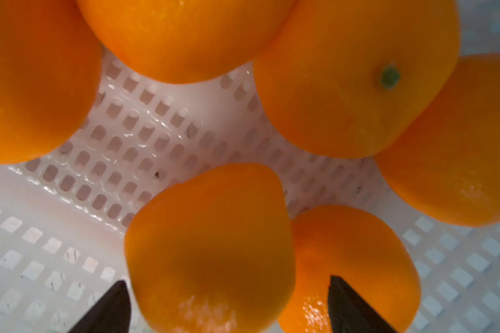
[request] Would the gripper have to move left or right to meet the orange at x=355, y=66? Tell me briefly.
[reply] Right, that's it.
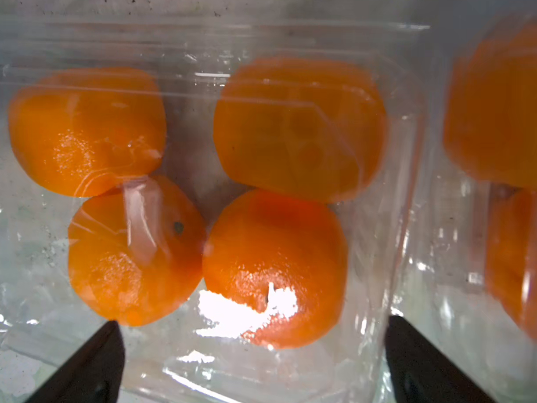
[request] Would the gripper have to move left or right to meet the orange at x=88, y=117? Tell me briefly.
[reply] Left, that's it.
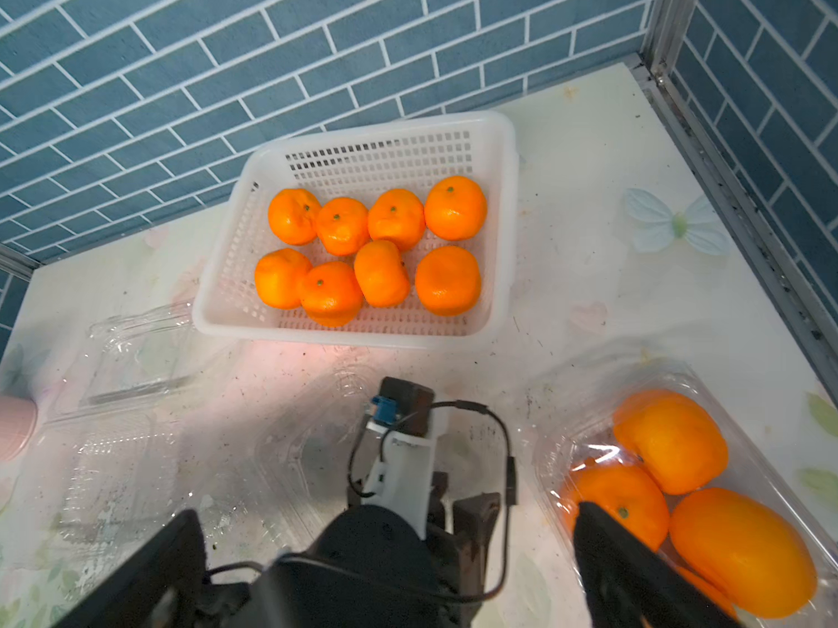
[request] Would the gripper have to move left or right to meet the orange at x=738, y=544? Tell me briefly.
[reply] Right, that's it.
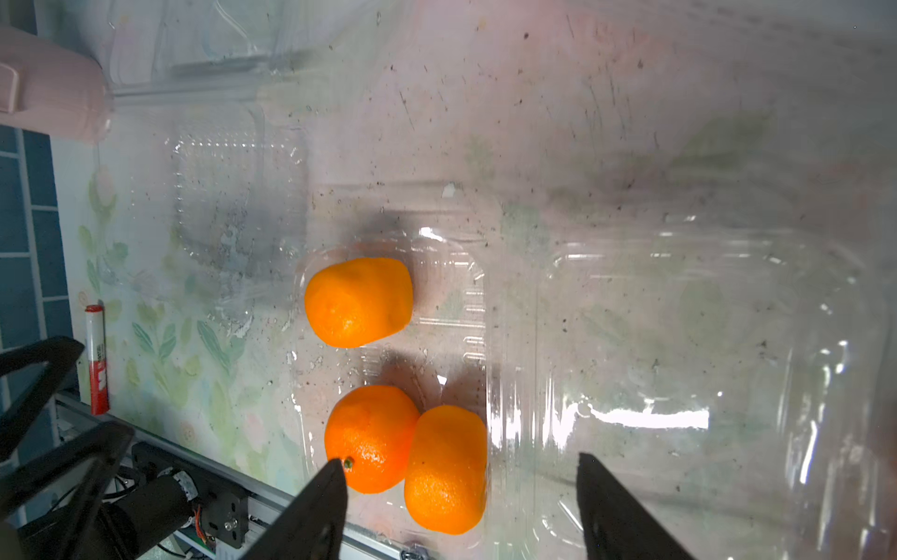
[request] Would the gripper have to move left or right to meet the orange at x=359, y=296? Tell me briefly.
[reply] Left, that's it.
